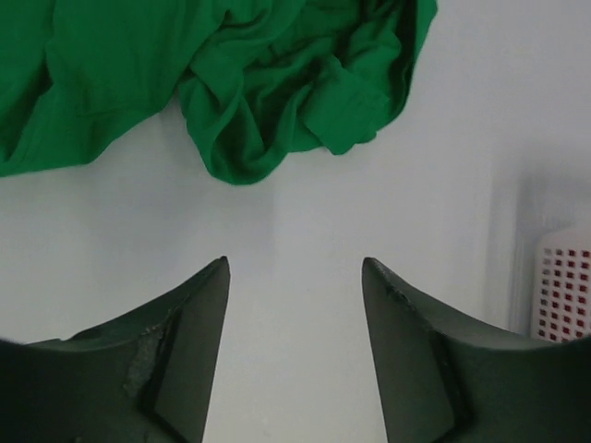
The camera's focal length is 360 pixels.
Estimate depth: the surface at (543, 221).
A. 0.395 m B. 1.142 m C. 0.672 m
A.
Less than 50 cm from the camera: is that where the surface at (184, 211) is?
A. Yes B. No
A.
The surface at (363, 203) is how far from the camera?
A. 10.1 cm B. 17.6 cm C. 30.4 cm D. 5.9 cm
C.
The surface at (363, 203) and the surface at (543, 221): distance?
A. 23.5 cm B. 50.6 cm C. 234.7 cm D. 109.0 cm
A.
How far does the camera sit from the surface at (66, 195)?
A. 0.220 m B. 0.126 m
A.
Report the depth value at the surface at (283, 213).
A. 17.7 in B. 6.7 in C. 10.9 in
C.
